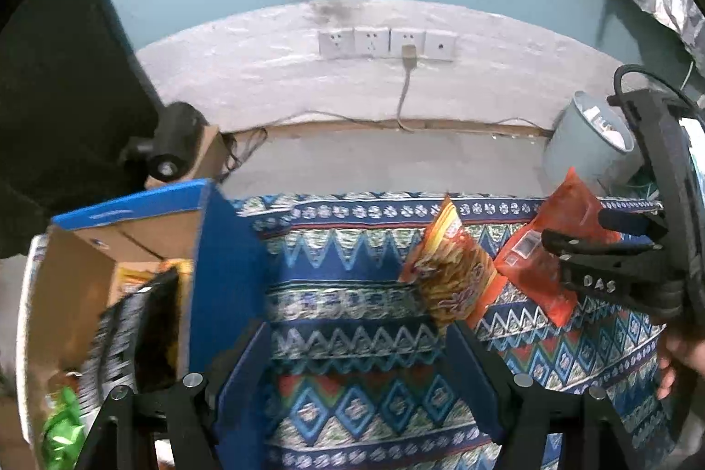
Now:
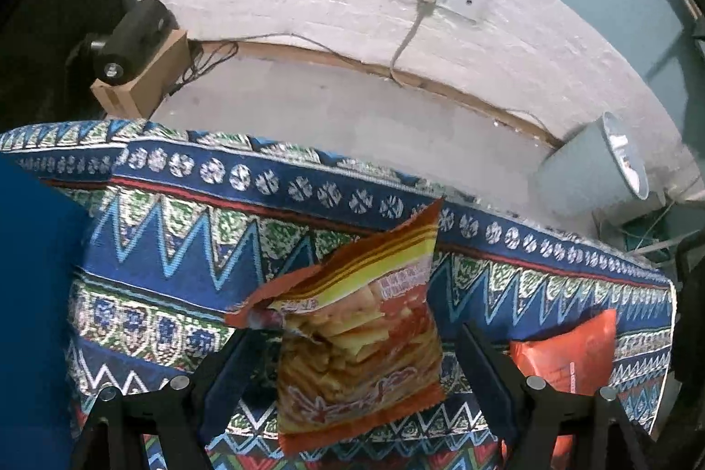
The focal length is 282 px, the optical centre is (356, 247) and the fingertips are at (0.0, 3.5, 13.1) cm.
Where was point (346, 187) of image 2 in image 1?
[427, 205]
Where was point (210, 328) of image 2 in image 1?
[379, 291]
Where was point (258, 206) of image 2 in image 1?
[389, 224]
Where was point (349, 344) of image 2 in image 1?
[451, 258]
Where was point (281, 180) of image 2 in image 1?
[396, 209]
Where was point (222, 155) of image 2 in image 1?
[361, 203]
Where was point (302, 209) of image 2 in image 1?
[411, 220]
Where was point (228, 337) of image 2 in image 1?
[390, 293]
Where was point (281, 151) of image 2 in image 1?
[390, 195]
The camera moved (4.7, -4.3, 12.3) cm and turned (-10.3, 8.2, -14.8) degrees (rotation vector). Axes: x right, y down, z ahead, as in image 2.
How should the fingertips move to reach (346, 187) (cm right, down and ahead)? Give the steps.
Match in image 1: (427, 205)
Lens distortion: too large to triangulate
Depth by eye ≈ 12.6 cm
Right of the camera = (x − centre x) × depth ÷ focal length = (346 − 356) × 12.6 ÷ 282 = -0.4 cm
Down from the camera = (y − centre y) × depth ÷ focal length = (187 − 247) × 12.6 ÷ 282 = -2.7 cm
From the fingertips = (right, down, depth) − fingertips = (-0.4, -2.7, 12.6) − (0.0, 3.5, 13.1) = (-0.4, -6.2, -0.5) cm
Is that point where the fingertips would close? no
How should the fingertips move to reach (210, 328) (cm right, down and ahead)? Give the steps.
Match in image 1: (379, 291)
Lens distortion: too large to triangulate
Depth by eye ≈ 11.1 cm
Right of the camera ≈ -6.6 cm
Down from the camera ≈ 3.6 cm
From the fingertips = (right, down, depth) − fingertips = (-6.6, 3.6, 11.1) − (0.0, 3.5, 13.1) = (-6.6, 0.1, -2.0) cm
Is that point where the fingertips would close? no
